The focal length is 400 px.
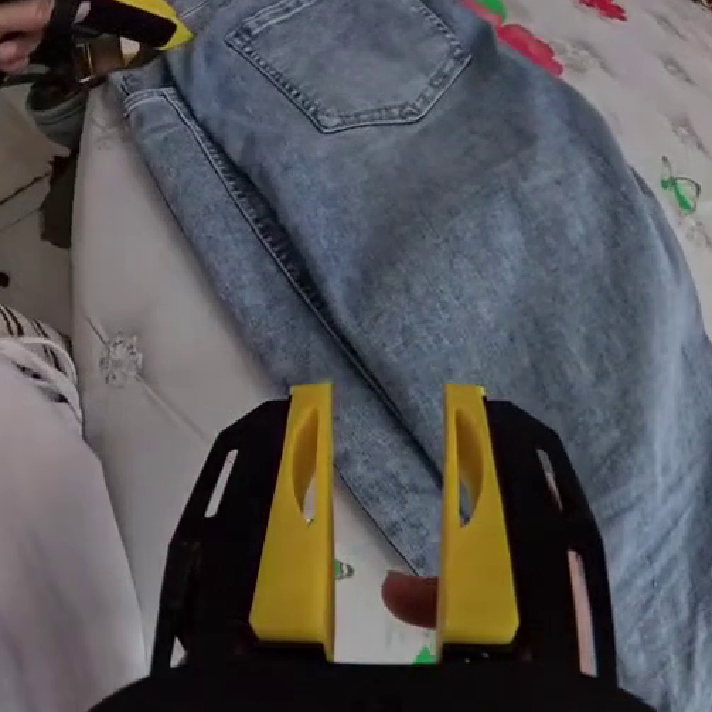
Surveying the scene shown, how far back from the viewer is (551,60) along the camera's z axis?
451mm

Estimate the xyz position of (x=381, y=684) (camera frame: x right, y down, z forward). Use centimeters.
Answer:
(0.4, 4.5, 4.3)

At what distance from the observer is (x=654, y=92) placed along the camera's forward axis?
1.464 feet

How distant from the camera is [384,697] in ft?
0.135

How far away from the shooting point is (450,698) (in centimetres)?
4.0

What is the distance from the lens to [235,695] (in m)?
0.041

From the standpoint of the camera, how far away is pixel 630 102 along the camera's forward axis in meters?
0.438

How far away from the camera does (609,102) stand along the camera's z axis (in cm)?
43.6

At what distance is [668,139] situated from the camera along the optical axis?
1.395 feet

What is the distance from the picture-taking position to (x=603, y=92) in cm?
44.0
